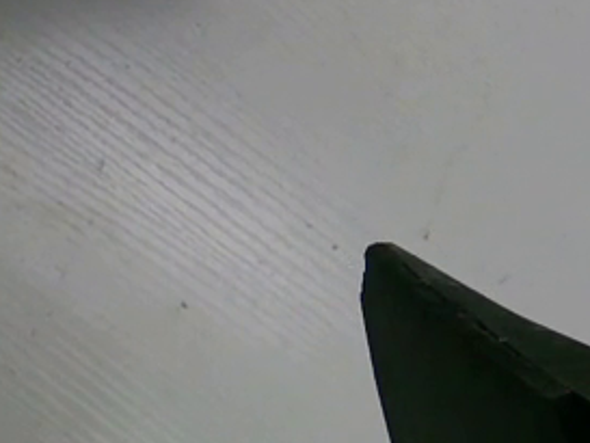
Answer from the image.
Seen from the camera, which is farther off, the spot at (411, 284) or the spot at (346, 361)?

the spot at (346, 361)

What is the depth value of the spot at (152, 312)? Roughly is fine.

approx. 0.30 meters

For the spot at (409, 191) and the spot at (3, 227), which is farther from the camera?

the spot at (409, 191)

